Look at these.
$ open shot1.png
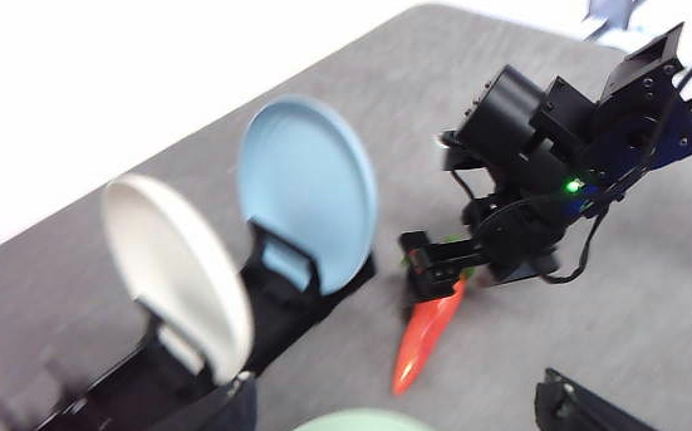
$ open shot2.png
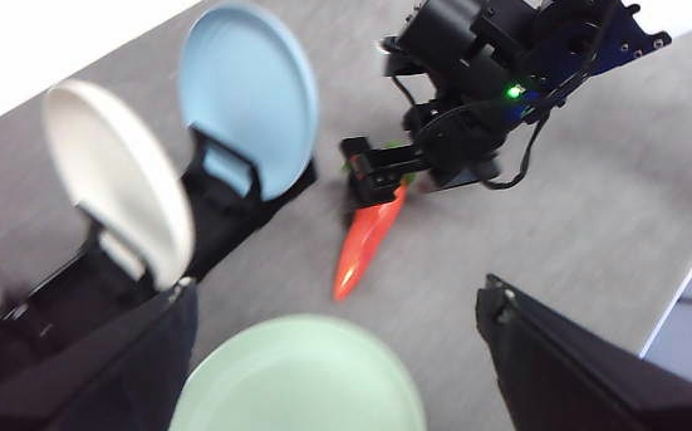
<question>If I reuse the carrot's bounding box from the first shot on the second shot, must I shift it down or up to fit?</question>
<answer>up</answer>
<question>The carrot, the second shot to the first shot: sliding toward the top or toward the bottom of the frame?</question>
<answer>toward the bottom</answer>
